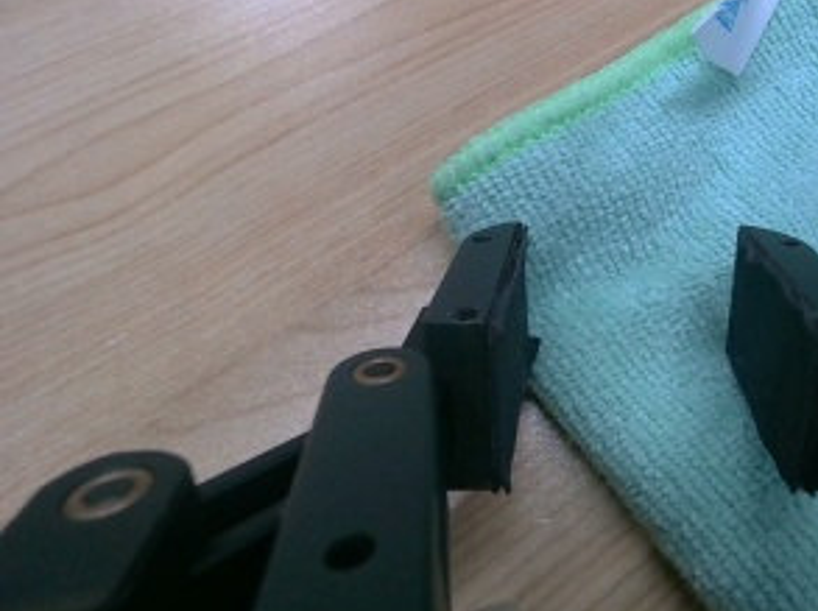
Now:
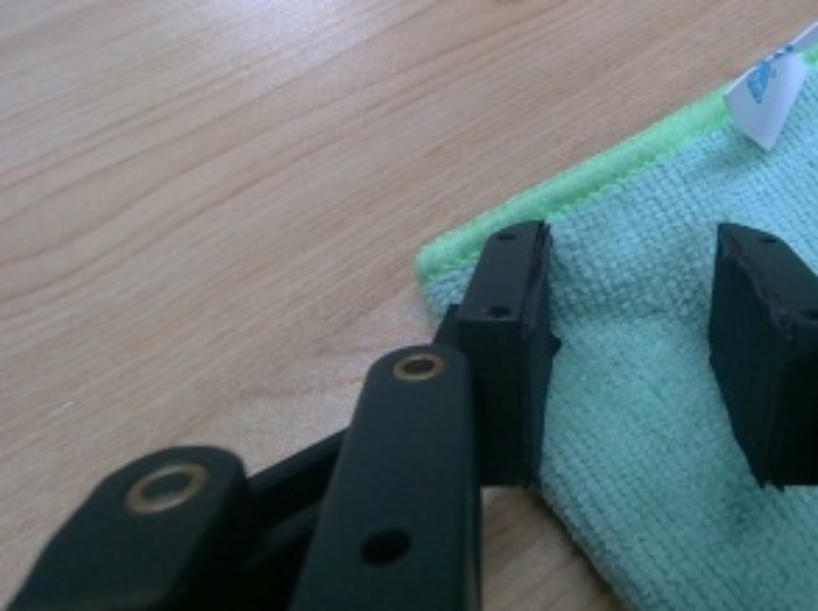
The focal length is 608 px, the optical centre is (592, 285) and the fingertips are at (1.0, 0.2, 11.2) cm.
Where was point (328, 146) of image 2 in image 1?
[359, 99]
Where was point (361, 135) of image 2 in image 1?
[390, 89]
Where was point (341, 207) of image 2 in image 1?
[374, 157]
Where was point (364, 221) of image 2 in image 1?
[397, 171]
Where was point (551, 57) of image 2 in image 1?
[570, 19]
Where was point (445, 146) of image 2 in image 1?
[471, 102]
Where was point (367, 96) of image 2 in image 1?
[394, 53]
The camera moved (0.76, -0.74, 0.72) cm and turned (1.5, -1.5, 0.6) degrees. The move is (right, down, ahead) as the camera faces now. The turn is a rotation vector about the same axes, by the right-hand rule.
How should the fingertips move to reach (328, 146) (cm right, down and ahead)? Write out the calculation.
In image 1: (359, 99)
Lens distortion: small
Corrected for the turn = (359, 99) rotated by (-1.5, 1.5, -0.6) degrees = (377, 120)
Disparity in x = 377 − 328 = 49 px
Pixels from centre = 377 − 592 = -215 px
Depth = (focal length × move right − pixels from centre × move ahead) ÷ disparity = (608 × 0.76 − (-215) × 0.72) ÷ 49 = (462.08 − (-154.8)) ÷ 49 = 616.88 ÷ 49 = 12.6 cm
Right of the camera = (x − centre x) × depth ÷ focal length = (328 − 592) × 12.6 ÷ 608 = -5.5 cm
Down from the camera = (y − centre y) × depth ÷ focal length = (146 − 285) × 12.6 ÷ 608 = -2.9 cm
Offset = (right, down, depth) − fingertips = (-5.5, -2.9, 12.6) − (1.0, 0.2, 11.2) = (-6.5, -3.1, 1.4) cm
Between the fingers? no
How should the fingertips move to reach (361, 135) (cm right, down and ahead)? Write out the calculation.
In image 1: (390, 89)
Lens distortion: small
Corrected for the turn = (390, 89) rotated by (-1.5, 1.5, -0.6) degrees = (407, 110)
Disparity in x = 407 − 361 = 46 px
Pixels from centre = 407 − 592 = -185 px
Depth = (focal length × move right − pixels from centre × move ahead) ÷ disparity = (608 × 0.76 − (-185) × 0.72) ÷ 46 = (462.08 − (-133.2)) ÷ 46 = 595.28 ÷ 46 = 12.9 cm
Right of the camera = (x − centre x) × depth ÷ focal length = (361 − 592) × 12.9 ÷ 608 = -4.9 cm
Down from the camera = (y − centre y) × depth ÷ focal length = (135 − 285) × 12.9 ÷ 608 = -3.2 cm
Offset = (right, down, depth) − fingertips = (-4.9, -3.2, 12.9) − (1.0, 0.2, 11.2) = (-5.9, -3.4, 1.7) cm
Between the fingers? no
